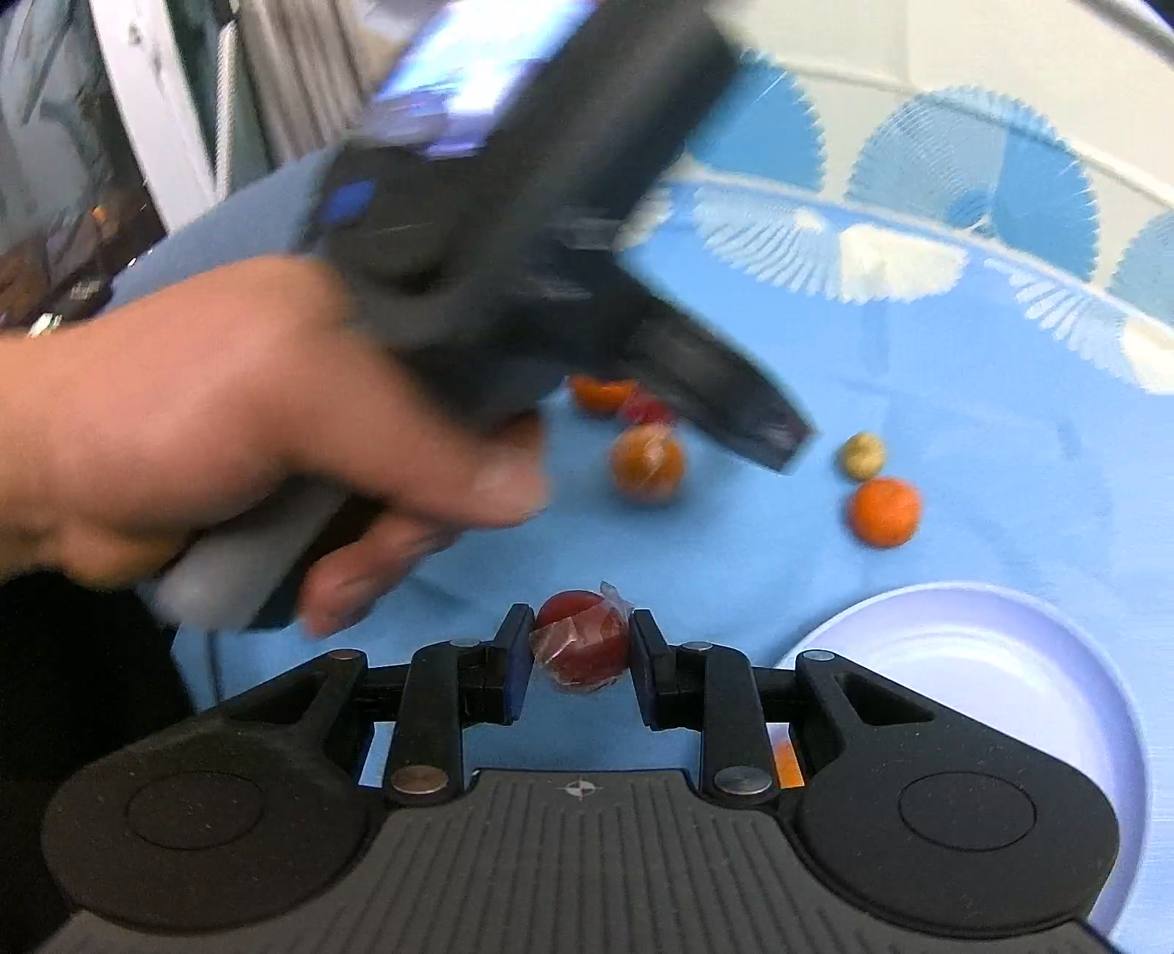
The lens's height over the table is 23cm.
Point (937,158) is 10cm above the table.
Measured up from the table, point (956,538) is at 0cm.
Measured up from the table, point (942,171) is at 9cm.
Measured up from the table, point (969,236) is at 3cm.
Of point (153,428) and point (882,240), point (153,428) is higher.
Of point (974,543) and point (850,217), point (850,217) is higher.
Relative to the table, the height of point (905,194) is 6cm.
